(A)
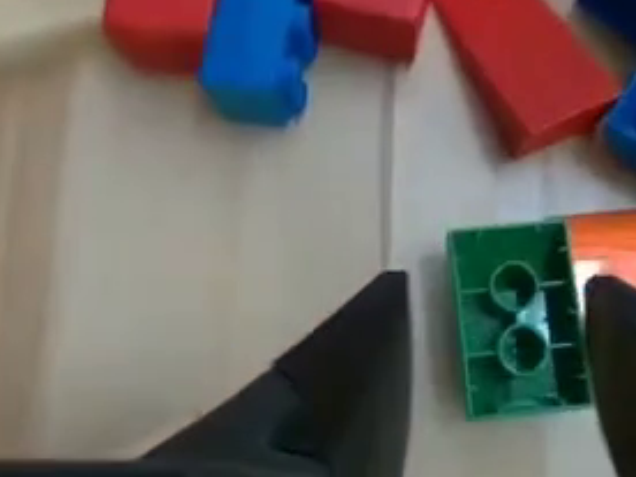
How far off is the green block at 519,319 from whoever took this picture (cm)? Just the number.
18.7

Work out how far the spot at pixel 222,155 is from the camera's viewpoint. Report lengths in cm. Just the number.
22.3

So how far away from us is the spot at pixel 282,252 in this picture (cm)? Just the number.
21.7

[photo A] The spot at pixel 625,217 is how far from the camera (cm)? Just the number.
19.4

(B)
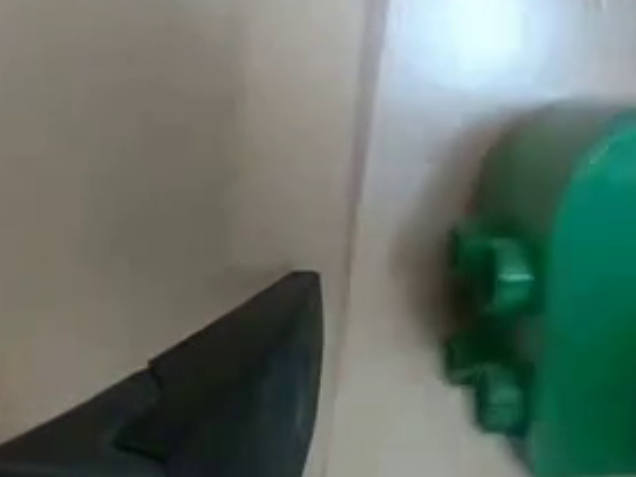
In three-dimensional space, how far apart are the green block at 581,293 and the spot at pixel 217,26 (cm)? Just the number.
6.4

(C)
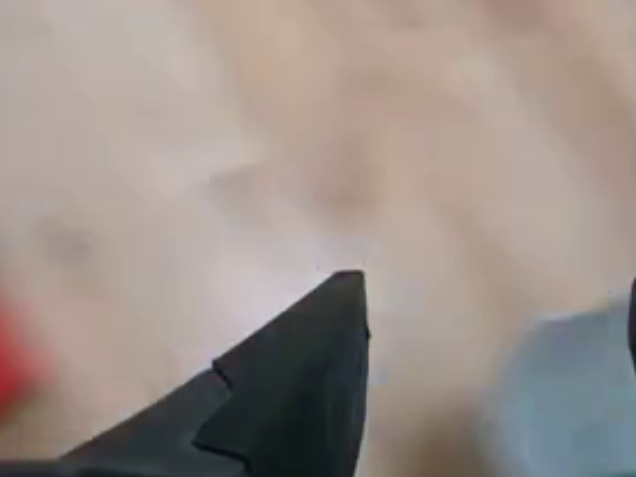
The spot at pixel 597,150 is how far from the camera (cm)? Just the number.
29.9

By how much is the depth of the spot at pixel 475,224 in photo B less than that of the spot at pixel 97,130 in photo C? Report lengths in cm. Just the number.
16.8

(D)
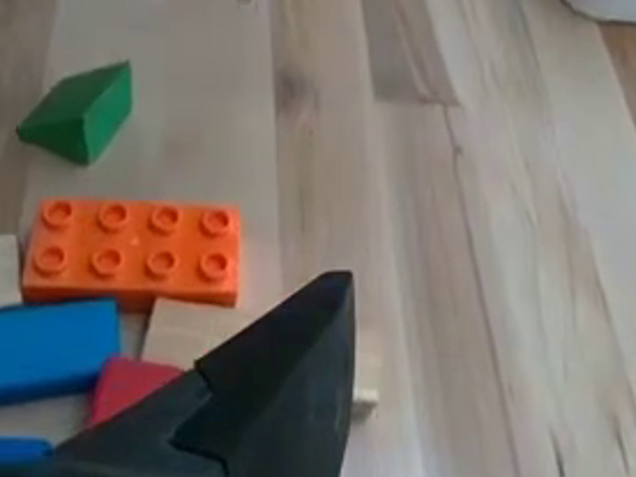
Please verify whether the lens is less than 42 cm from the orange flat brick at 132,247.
yep

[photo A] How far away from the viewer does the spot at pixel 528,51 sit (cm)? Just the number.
20.4

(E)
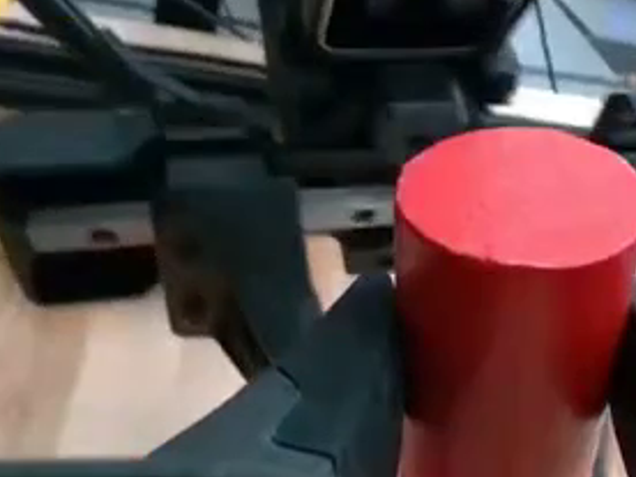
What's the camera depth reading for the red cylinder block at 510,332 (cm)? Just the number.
8.0

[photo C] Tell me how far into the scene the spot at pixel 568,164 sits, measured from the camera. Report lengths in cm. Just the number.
29.5

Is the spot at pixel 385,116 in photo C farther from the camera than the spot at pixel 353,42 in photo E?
yep

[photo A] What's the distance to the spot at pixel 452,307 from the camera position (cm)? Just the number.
21.0

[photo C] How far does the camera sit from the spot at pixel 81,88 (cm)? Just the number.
28.3

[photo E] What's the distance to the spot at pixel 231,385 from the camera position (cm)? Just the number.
38.4

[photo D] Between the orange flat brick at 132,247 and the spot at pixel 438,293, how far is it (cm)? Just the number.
11.1

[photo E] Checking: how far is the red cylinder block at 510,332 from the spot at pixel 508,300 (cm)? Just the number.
0.5

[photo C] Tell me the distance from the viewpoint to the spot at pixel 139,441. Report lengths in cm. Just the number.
6.6

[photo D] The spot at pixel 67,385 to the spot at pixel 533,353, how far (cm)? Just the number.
15.9

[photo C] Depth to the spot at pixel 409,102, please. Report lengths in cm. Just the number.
29.6

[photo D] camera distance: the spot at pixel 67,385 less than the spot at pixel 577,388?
yep

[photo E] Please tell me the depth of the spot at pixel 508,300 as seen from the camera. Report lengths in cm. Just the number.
7.7

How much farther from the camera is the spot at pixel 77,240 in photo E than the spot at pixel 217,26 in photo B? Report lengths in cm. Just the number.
6.3

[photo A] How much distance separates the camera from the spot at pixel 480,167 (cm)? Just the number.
21.6

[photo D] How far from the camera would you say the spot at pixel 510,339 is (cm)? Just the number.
28.0

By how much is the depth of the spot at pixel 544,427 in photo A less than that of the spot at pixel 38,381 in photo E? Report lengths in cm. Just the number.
16.8

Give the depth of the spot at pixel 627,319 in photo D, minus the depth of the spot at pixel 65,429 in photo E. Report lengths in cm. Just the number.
-5.9

